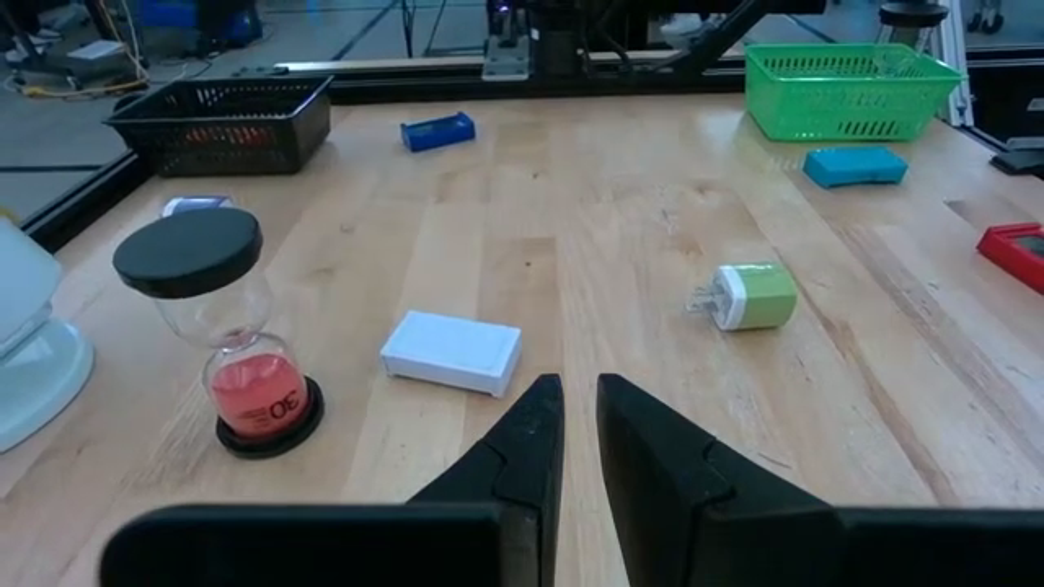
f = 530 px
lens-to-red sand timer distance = 17.2 cm
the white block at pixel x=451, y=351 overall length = 6.3 cm
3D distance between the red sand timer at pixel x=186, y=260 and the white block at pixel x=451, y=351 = 11.5 cm
